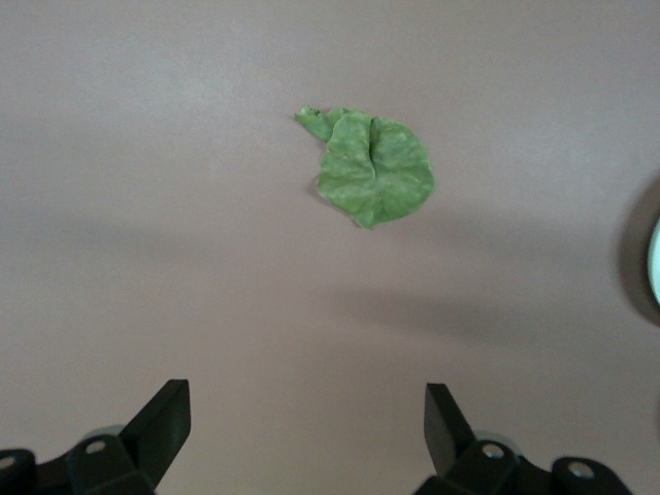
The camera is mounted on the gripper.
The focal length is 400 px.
A grasp on the dark green wrinkly lettuce leaf requires a jaw opening of about 9.8 cm.
From the lens, the dark green wrinkly lettuce leaf is about 37.7 cm away.
